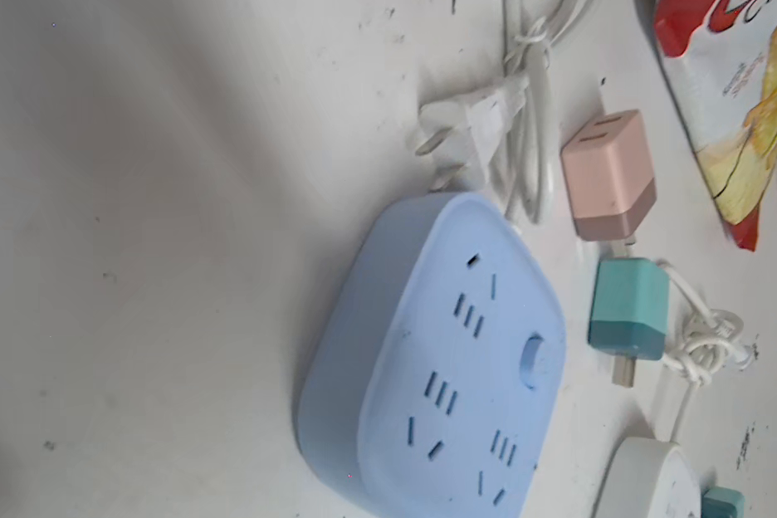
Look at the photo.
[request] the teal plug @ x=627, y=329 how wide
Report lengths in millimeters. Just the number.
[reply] 40
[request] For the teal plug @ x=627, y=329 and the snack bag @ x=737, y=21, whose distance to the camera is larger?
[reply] snack bag
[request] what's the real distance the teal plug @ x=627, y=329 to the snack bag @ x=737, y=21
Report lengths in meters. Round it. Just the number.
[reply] 0.20
